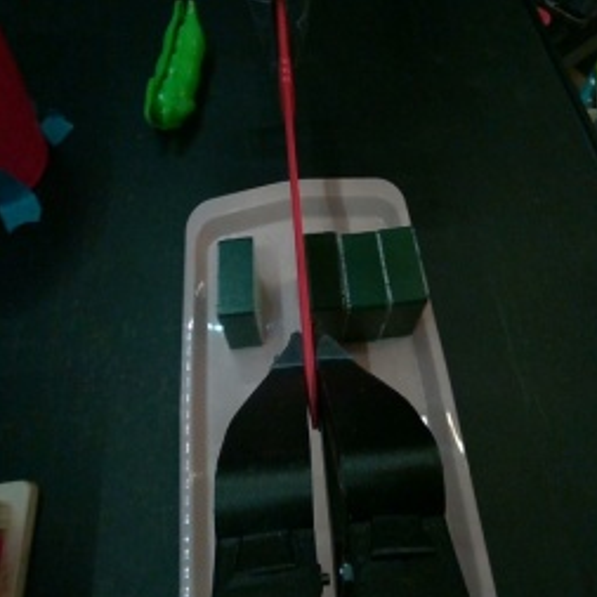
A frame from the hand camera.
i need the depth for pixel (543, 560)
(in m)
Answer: That's 0.198m.
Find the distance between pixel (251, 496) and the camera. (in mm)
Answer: Estimated at 71mm.
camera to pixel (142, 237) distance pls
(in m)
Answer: The depth is 0.272m.
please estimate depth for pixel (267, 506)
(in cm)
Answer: I'd say 7.1cm.
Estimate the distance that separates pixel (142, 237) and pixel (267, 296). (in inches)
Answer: Roughly 4.0in in a straight line.
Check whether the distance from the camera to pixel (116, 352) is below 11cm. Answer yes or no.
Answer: no
